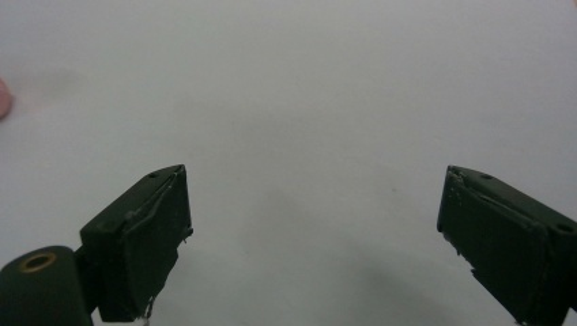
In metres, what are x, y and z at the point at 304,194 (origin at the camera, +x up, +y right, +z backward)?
(-0.015, 0.008, -0.140)

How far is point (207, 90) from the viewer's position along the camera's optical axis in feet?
0.58

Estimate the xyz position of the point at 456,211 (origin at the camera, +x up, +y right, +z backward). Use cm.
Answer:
(-1.4, 4.8, -8.4)

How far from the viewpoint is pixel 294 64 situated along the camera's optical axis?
0.629 feet

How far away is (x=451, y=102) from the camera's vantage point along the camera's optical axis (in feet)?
0.58

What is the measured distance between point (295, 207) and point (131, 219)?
8.2 cm

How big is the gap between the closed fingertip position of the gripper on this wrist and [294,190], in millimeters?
30

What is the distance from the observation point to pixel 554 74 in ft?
0.63

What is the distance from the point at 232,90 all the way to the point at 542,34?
230 mm

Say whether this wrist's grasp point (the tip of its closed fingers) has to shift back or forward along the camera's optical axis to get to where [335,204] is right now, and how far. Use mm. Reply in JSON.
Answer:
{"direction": "forward", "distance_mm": 25}

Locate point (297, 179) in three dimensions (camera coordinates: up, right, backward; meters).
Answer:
(-0.008, 0.005, -0.145)

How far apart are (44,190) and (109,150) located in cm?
3.3

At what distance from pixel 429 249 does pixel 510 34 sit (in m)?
0.19

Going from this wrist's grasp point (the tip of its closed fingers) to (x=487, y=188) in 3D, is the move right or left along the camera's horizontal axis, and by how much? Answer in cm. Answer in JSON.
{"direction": "right", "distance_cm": 4.3}

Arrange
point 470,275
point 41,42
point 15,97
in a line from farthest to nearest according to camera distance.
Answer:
point 41,42 > point 15,97 > point 470,275

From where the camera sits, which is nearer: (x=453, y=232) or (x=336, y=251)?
(x=453, y=232)

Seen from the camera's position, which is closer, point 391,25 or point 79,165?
point 79,165

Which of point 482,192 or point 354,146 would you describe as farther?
point 354,146

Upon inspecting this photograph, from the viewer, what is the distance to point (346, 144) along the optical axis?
15.7 centimetres

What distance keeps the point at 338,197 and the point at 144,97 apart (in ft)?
0.41

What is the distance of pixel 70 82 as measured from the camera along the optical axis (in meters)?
0.18

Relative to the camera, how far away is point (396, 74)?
18.8 cm

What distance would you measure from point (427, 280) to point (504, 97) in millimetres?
130

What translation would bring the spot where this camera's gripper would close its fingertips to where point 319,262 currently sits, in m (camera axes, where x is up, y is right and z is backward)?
(-0.035, 0.004, -0.010)

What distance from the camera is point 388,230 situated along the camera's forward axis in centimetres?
13.2

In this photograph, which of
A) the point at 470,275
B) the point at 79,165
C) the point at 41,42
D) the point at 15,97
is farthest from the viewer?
the point at 41,42

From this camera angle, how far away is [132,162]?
0.486 feet
